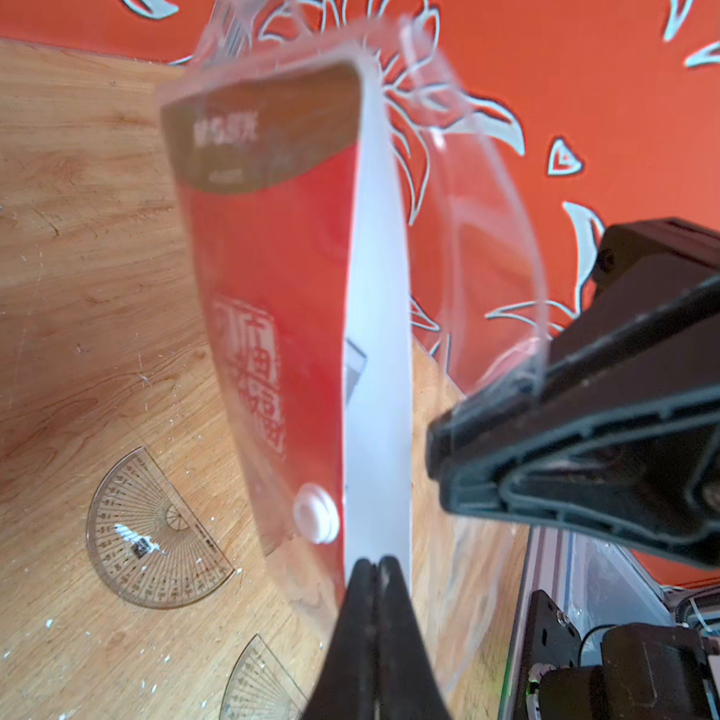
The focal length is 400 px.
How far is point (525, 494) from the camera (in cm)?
10.0
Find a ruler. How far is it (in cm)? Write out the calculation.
Position in the image: (158, 558)
Edge pixels: (100, 483), (190, 603)
Size in the image = sqrt((190 - 100)**2 + (603 - 483)**2) = 150 px
Physical size ~ 8.7 cm
Depth = focal length * physical size / size in the image = 400 * 8.7 / 150 = 23.2 cm
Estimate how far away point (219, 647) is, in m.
0.24
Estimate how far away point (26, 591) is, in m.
0.20
